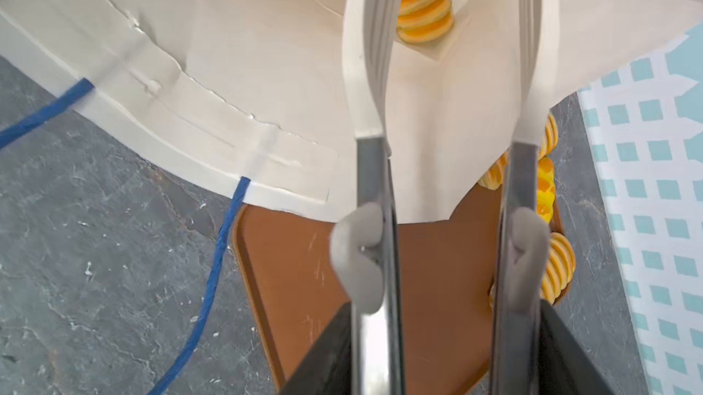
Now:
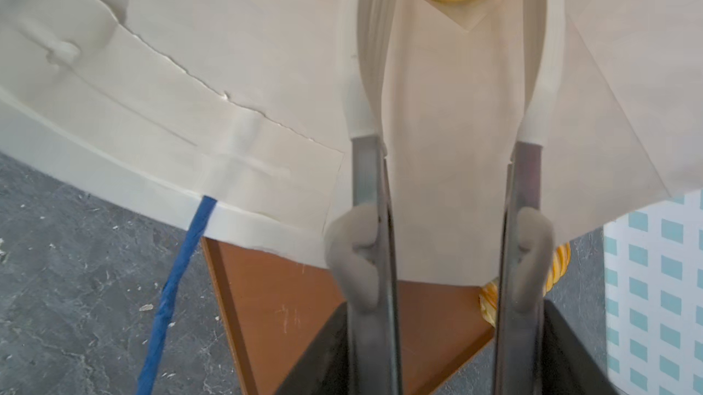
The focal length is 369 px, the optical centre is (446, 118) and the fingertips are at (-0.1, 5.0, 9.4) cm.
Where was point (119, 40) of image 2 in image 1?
[182, 81]
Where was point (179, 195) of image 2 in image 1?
[225, 176]
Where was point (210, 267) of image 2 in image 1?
[244, 279]
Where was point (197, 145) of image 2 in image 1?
[235, 147]
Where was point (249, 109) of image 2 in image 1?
[269, 124]
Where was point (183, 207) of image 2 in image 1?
[227, 185]
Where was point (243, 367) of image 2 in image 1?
[278, 375]
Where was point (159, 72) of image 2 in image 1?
[207, 101]
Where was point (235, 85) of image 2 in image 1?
[258, 109]
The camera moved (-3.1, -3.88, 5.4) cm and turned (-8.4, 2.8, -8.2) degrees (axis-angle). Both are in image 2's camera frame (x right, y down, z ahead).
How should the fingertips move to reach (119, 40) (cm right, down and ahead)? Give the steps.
Match in image 1: (182, 81)
Lens distortion: small
Without the rotation = (182, 81) rotated by (8.4, -2.8, 8.2) degrees = (157, -19)
Shift in y = -19 − 40 = -59 px
Pixels from centre = -19 − 118 = -137 px
Depth = (focal length × move down − pixels from centre × move ahead) / shift = (369 × (-3.88) − (-137) × 5.4) / (-59) = (-1431.72 − (-739.8)) / (-59) = -691.92 / (-59) = 11.7 cm
Right of the camera ≈ -10.4 cm
Down from the camera ≈ -2.3 cm
Offset = (right, down, depth) − fingertips = (-10.4, -2.3, 11.7) − (-0.1, 5.0, 9.4) = (-10.3, -7.3, 2.3) cm
Would the fingertips close on that exact spot? no
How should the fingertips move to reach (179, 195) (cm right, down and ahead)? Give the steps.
Match in image 1: (225, 176)
Lens distortion: small
Without the rotation = (225, 176) rotated by (8.4, -2.8, 8.2) degrees = (199, 88)
Shift in y = 88 − 195 = -107 px
Pixels from centre = 88 − 118 = -30 px
Depth = (focal length × move down − pixels from centre × move ahead) / shift = (369 × (-3.88) − (-30) × 5.4) / (-107) = (-1431.72 − (-162)) / (-107) = -1269.72 / (-107) = 11.9 cm
Right of the camera ≈ -8.6 cm
Down from the camera ≈ 2.3 cm
Offset = (right, down, depth) − fingertips = (-8.6, 2.3, 11.9) − (-0.1, 5.0, 9.4) = (-8.5, -2.7, 2.5) cm
Would the fingertips close on that exact spot? no
